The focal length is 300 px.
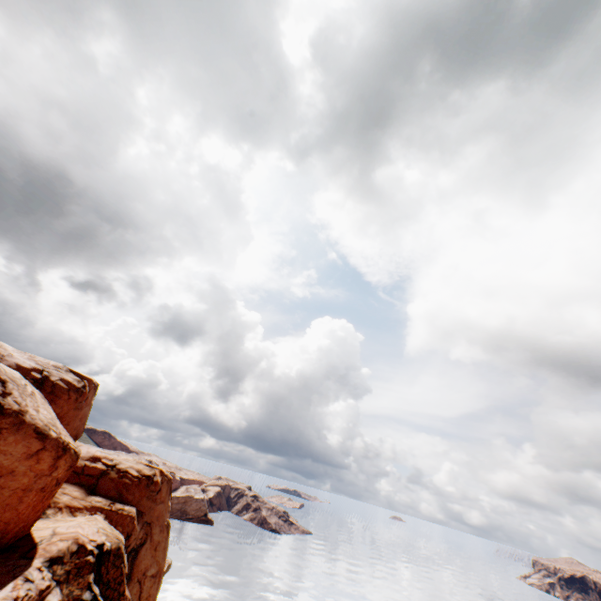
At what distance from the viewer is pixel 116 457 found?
45.0 meters

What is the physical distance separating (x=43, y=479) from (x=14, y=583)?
734cm

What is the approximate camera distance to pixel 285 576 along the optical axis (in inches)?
3002

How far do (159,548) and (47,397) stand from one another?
2843cm

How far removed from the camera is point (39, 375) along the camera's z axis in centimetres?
3128

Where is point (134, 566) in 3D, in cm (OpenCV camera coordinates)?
(-2117, 3400, 3838)

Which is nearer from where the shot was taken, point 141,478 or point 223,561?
point 141,478

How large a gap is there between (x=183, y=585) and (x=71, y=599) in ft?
166

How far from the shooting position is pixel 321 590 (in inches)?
2896

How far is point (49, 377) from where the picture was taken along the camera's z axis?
32.1 metres

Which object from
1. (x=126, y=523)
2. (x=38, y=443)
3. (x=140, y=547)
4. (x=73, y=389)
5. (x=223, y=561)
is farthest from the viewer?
(x=223, y=561)

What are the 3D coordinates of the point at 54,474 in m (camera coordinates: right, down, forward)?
(-20.98, 14.88, 25.67)

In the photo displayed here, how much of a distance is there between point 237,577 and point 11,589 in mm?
66218

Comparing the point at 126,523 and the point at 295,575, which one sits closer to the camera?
the point at 126,523

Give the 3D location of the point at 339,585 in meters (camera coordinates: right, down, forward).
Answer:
(10.37, 75.82, 79.94)

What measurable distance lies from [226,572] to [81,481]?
51.8 meters

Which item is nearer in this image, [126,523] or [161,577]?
[126,523]

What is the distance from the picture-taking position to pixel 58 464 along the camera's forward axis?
1024 inches

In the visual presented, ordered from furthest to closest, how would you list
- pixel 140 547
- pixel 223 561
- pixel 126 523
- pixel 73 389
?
pixel 223 561 > pixel 140 547 > pixel 126 523 > pixel 73 389

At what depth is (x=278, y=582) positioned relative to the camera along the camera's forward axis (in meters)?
71.1

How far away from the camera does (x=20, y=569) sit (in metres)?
20.5

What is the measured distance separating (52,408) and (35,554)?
13577 mm

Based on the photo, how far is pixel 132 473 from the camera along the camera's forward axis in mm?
42688
